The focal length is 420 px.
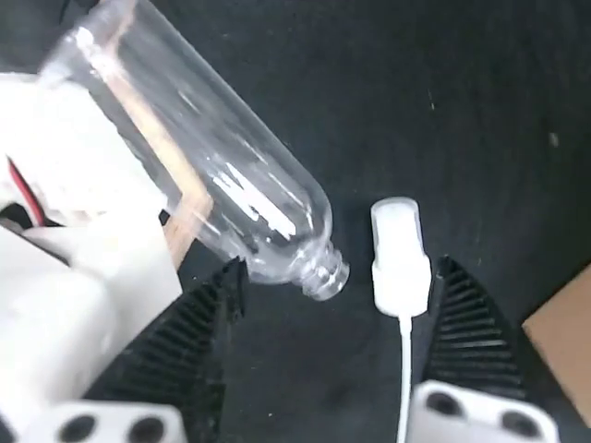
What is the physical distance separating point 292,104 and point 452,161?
64 millimetres

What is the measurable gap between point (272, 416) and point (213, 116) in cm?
16.1

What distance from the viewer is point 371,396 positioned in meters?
0.216

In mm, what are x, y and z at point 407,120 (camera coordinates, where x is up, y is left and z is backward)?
(35, -42, -151)

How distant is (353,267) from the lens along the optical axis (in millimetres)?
179

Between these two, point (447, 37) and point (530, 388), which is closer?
point (530, 388)

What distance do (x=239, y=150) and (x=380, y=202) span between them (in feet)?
0.190

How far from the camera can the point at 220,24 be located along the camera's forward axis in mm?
138

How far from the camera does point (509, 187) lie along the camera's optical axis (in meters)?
0.162

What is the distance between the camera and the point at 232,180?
162 mm

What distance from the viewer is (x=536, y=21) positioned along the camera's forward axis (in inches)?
5.40

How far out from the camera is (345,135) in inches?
6.07

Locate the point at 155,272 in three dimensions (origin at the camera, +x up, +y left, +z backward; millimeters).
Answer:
(-23, 56, -174)

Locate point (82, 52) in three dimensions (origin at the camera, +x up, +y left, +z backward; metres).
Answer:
(0.055, 0.069, -0.140)

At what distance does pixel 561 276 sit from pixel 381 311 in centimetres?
8.0

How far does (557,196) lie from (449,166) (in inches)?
1.81

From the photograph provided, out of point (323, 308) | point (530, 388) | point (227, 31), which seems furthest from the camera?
point (323, 308)

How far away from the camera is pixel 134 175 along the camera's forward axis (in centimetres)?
15.7

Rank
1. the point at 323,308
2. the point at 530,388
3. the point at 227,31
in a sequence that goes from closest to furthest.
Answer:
the point at 530,388 → the point at 227,31 → the point at 323,308

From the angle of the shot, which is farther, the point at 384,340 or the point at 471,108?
the point at 384,340

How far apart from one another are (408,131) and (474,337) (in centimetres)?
8.2

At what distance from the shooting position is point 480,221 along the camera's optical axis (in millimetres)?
169

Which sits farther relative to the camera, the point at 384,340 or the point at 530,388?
the point at 384,340
